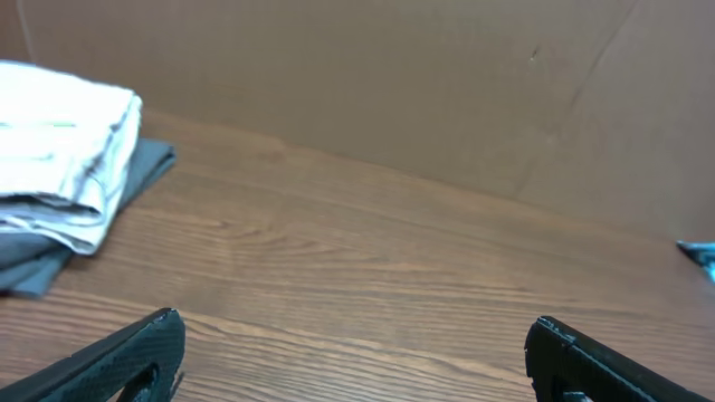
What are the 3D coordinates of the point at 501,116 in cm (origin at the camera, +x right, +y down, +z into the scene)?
(23.1, -13.8, 58.7)

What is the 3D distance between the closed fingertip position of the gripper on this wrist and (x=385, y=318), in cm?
25.3

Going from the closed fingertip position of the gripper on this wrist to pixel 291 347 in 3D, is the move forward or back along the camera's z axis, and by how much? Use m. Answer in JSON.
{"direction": "forward", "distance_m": 0.187}

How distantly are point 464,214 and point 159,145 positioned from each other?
43.0 cm

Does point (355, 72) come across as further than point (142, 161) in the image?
Yes

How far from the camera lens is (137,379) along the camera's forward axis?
0.079 m

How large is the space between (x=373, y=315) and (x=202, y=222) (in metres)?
0.198

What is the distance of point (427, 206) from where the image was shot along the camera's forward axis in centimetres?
55.2

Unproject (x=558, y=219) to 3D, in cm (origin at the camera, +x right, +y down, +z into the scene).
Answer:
(36.4, 3.2, 65.9)

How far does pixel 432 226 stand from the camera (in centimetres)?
50.8

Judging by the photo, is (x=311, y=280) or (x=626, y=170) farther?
(x=626, y=170)

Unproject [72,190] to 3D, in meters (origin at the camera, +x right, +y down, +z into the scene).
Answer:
(-0.216, -0.009, 0.271)

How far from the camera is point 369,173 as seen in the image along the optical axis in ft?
1.941

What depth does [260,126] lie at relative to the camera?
589mm

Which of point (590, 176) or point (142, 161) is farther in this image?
point (590, 176)

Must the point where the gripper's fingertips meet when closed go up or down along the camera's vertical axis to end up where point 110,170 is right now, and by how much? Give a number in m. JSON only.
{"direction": "up", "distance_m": 0.063}

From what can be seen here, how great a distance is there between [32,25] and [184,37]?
21.1 centimetres

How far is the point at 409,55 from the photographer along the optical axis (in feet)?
1.749

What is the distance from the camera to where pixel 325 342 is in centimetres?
29.5

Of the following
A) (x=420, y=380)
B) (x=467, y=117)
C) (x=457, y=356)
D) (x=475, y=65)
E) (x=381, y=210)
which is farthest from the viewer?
(x=467, y=117)

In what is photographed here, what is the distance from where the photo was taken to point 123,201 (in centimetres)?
35.0

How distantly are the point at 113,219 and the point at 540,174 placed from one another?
0.639 m

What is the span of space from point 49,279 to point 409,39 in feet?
1.613

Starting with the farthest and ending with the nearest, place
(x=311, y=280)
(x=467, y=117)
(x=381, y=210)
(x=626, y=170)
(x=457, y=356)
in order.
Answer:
(x=626, y=170), (x=467, y=117), (x=381, y=210), (x=311, y=280), (x=457, y=356)

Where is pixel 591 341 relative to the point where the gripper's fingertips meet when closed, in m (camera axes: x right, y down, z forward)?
(0.050, -0.004, -0.019)

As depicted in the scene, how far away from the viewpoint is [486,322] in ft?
1.215

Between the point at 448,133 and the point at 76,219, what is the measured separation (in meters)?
0.506
